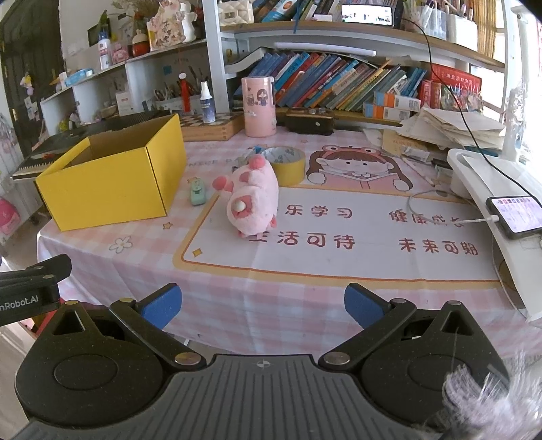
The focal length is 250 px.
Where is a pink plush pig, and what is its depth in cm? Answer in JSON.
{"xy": [252, 199], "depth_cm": 30.2}
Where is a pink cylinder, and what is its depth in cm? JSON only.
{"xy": [259, 106], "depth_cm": 60.8}
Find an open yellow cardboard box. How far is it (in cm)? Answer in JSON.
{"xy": [112, 184], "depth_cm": 33.7}
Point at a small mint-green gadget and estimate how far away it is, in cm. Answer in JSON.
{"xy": [197, 191], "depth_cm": 41.4}
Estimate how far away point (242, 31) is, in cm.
66.0
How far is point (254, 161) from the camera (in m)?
0.324
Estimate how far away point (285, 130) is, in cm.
70.2
